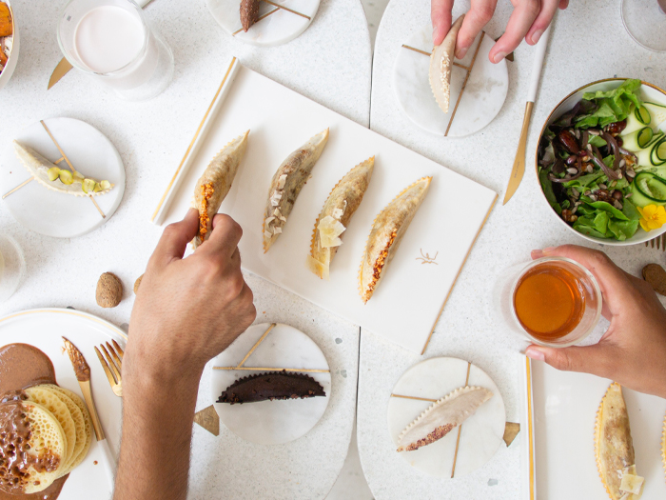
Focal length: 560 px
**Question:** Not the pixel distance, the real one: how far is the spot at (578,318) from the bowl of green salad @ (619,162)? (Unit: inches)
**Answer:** 6.2 inches

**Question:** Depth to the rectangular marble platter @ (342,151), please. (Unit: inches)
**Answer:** 23.7 inches

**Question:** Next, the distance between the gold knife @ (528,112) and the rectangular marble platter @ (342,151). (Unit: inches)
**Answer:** 7.9 inches

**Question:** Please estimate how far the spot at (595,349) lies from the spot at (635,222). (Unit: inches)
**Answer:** 5.1 inches

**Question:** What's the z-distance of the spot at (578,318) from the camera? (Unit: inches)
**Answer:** 21.3 inches

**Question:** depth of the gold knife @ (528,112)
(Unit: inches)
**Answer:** 23.6 inches

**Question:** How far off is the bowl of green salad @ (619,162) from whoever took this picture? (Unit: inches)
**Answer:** 21.8 inches

